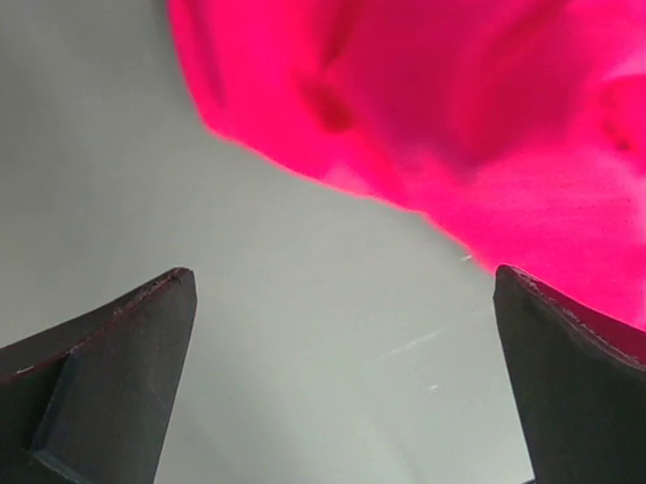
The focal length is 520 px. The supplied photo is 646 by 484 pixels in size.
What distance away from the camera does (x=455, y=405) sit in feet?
1.087

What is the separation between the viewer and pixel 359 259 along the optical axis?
0.848ft

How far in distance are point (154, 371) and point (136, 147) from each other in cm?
11.7

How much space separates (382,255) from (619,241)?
121 mm

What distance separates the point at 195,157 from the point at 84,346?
5.36 inches

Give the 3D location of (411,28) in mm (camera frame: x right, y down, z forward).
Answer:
(35, -85, 199)

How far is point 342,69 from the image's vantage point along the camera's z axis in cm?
20.2

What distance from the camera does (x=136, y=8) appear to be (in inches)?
7.19

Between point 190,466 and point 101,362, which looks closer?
point 101,362

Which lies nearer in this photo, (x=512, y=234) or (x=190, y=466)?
(x=512, y=234)

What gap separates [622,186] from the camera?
0.793ft

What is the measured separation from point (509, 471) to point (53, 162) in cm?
36.4

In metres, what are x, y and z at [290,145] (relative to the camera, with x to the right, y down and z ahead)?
(-0.013, -0.040, 0.212)

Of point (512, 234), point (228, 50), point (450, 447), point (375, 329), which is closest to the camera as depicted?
point (228, 50)

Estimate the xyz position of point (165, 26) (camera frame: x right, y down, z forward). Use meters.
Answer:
(-0.059, -0.080, 0.188)

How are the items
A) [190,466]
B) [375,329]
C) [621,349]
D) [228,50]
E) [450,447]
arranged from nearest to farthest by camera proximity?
[621,349]
[228,50]
[375,329]
[190,466]
[450,447]

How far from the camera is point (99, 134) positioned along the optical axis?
0.204 meters

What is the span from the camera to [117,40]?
0.613 feet

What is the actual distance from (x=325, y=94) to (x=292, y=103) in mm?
14

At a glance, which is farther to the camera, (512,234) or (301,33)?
(512,234)

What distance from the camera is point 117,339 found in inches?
4.03

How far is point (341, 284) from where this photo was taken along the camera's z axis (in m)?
0.264

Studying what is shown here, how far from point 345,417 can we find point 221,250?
0.463 ft
